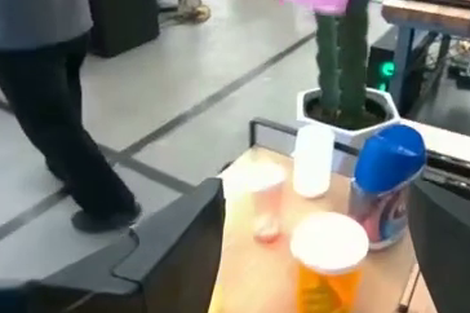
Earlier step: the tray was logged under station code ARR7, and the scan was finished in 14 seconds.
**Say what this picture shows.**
A gripper's dark jaws reach over a light brown surface holding several containers, with a cactus in a pot behind it and a person standing on a grey floor to the left.

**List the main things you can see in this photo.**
There are several containers on a tray-like surface, a potted cactus, dark gripper jaws and part of a person in dark trousers.

**does the white cap at x=326, y=270 fall within 7.1 cm of gripper tips
(yes/no)**
no

**How far away from the fingertips is the point at x=389, y=183?**
19.9 cm

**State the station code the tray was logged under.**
The tray was logged under station code ARR7.

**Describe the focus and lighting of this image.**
The image is soft and somewhat blurry, with bright light that washes out the pale objects.

